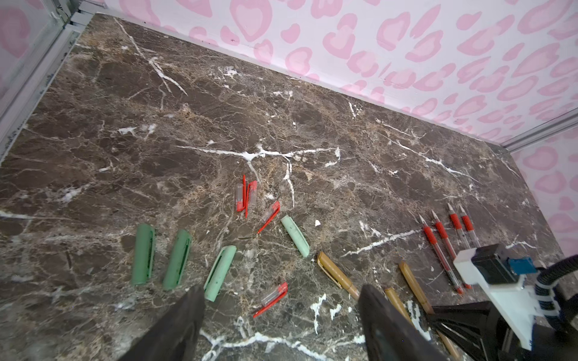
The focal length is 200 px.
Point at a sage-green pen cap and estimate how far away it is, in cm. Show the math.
Location: (293, 231)
Edge pixels: (284, 216), (308, 254)
Size in pixels = sqrt((308 - 284)^2 + (254 - 216)^2) = 45 px
Actual size ≈ 5.9 cm
Depth = focal length * actual size / size in pixels = 200 * 5.9 / 45 = 26.2 cm
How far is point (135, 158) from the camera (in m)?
0.256
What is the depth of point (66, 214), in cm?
21.1
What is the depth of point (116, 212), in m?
0.227
